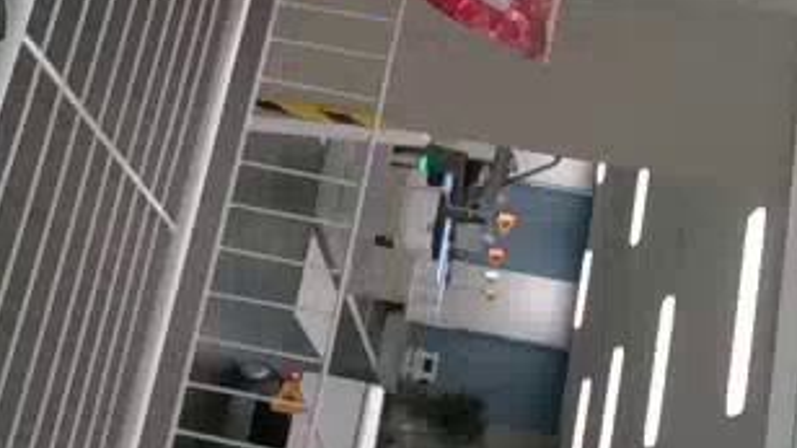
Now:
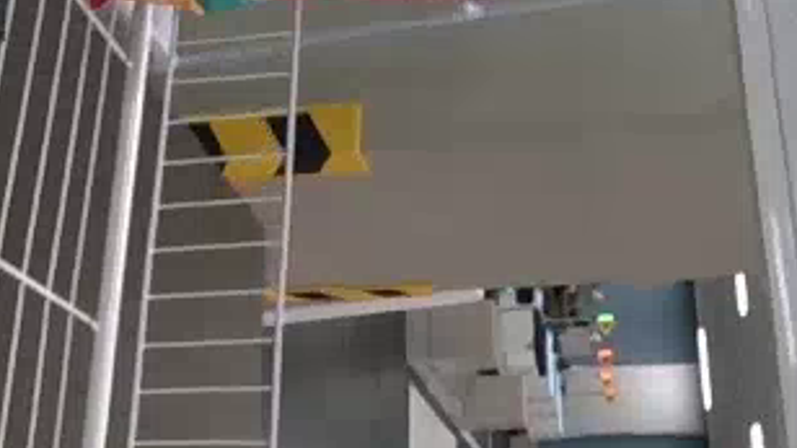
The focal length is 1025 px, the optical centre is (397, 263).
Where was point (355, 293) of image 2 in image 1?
[311, 111]
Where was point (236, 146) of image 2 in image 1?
out of view
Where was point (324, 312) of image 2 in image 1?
[273, 125]
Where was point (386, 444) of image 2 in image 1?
[281, 286]
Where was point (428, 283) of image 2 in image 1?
[381, 116]
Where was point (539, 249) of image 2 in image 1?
[497, 107]
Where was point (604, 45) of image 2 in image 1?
out of view
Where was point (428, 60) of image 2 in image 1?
out of view
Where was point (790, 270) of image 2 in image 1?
out of view
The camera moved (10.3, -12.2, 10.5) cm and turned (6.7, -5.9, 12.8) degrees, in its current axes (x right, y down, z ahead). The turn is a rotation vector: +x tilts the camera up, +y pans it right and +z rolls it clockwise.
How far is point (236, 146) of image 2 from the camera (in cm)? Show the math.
In image 1: out of view, so can't triangulate
Depth by eye ≈ 179.4 cm
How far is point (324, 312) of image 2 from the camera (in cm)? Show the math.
In image 1: (273, 125)
Lens distortion: small
Without the rotation = (273, 125) rotated by (-6.7, 5.9, -12.8) degrees = (365, 264)
Parallax in y = 264 - 312 = -48 px
Pixels from centre = 264 - 263 = 1 px
Depth = (focal length · move down - pixels from centre · move ahead) / parallax = (1025 · (-12.2) - 1 · 10.5) / (-48) = (-12505 - 10.5) / (-48) = -12515.5 / (-48) = 260.7 cm
